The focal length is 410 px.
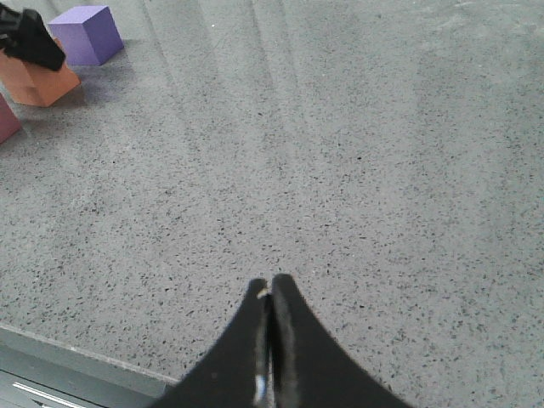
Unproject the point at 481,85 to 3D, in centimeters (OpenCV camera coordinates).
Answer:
(19.1, -10.1, 38.9)

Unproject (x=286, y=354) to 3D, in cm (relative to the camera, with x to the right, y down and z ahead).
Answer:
(0.2, 2.9, 7.7)

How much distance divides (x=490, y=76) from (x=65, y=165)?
1.368 feet

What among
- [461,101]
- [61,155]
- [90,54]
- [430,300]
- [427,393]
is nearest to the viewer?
[427,393]

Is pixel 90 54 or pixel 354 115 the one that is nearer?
pixel 354 115

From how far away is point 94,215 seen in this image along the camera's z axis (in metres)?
0.345

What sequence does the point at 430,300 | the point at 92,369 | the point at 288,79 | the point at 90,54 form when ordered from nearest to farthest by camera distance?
the point at 430,300 → the point at 92,369 → the point at 288,79 → the point at 90,54

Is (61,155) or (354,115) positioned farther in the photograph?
(61,155)

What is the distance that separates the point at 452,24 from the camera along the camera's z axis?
0.492 metres

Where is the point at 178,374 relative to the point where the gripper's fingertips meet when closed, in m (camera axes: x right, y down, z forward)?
(-0.054, 0.067, 0.114)

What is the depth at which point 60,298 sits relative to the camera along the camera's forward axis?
0.285 metres

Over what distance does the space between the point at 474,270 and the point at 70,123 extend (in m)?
0.432

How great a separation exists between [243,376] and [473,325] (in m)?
0.193

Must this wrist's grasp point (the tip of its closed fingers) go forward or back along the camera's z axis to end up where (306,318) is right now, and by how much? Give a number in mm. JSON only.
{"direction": "back", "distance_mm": 28}

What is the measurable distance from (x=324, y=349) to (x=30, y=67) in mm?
525

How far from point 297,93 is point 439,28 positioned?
0.198 metres

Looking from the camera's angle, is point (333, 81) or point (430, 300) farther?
point (333, 81)

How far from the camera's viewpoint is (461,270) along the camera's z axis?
0.248 meters

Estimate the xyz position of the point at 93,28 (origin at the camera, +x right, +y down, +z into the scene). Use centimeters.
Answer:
(-24.6, -22.4, 56.6)

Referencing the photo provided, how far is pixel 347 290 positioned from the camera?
0.252m

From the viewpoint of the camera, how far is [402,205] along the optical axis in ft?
0.968

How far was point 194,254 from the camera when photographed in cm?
29.4

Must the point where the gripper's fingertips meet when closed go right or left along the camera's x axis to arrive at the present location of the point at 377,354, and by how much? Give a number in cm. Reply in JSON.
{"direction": "right", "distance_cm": 5.3}

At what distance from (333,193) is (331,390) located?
25.6cm

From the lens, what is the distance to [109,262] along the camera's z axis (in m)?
0.303

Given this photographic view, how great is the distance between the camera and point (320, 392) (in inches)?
2.51

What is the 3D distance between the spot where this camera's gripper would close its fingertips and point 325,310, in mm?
135
